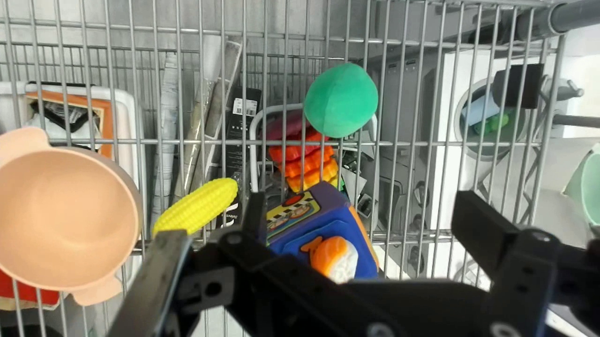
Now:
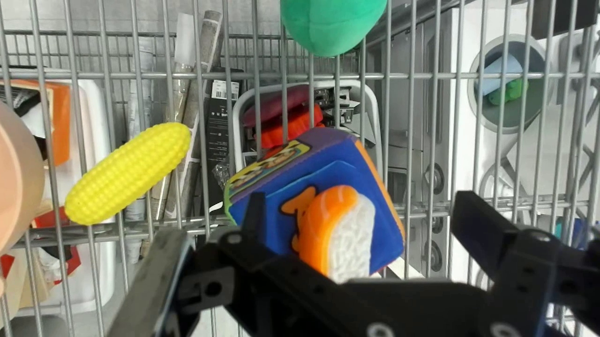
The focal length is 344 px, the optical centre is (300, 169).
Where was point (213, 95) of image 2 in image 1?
[234, 111]
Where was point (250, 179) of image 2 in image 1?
[279, 224]
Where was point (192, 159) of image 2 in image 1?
[212, 164]
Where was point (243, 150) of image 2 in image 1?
[258, 160]
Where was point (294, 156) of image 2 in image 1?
[309, 212]
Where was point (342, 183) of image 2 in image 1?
[339, 235]
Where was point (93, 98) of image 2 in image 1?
[131, 111]
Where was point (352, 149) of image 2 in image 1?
[347, 212]
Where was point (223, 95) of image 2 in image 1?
[242, 111]
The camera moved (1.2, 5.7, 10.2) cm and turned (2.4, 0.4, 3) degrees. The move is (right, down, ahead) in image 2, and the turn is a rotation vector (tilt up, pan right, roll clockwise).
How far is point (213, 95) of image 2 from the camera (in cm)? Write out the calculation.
Match in image 1: (234, 111)
Lens distortion: small
With the camera's turn undone = (234, 111) rotated by (-2.4, -0.4, -3) degrees = (229, 129)
Shift in y = 129 - 95 = 34 px
Pixels from centre = 129 - 169 = -40 px
Depth = (focal length * move down - pixels from centre * move ahead) / shift = (344 * 5.7 - (-40) * 10.2) / 34 = (1960.8 - (-408)) / 34 = 2368.8 / 34 = 69.7 cm
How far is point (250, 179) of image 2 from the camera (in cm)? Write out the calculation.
Match in image 1: (279, 224)
Lens distortion: small
With the camera's turn undone = (279, 224) rotated by (-2.4, -0.4, -3) degrees = (280, 240)
Shift in y = 240 - 179 = 61 px
Pixels from centre = 240 - 169 = 71 px
Depth = (focal length * move down - pixels from centre * move ahead) / shift = (344 * 5.7 - 71 * 10.2) / 61 = (1960.8 - 724.2) / 61 = 1236.6 / 61 = 20.3 cm
